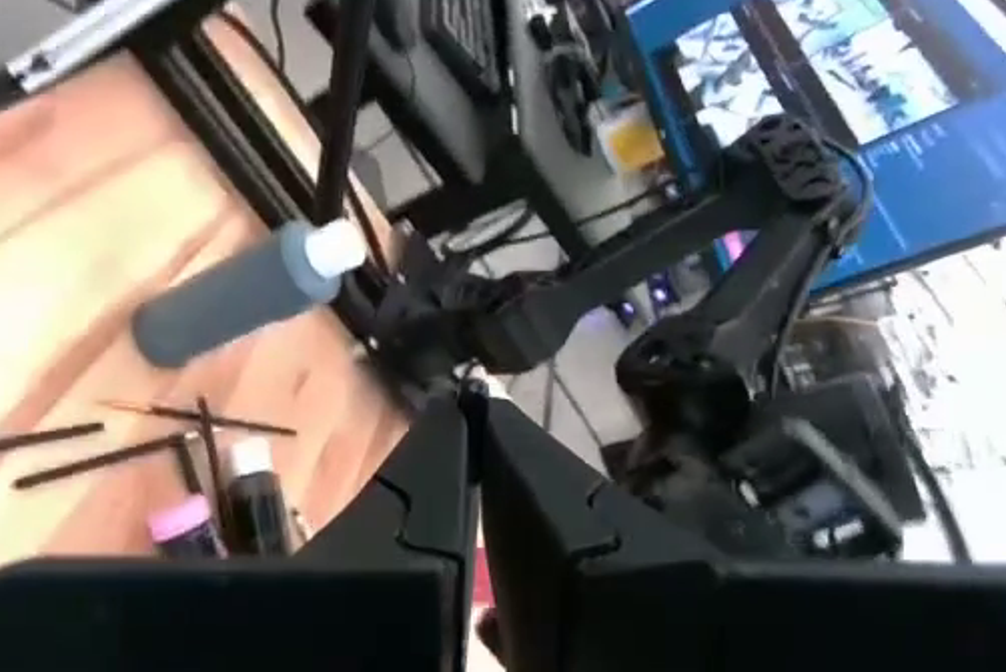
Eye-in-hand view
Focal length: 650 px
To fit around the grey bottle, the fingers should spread 4.3 cm.
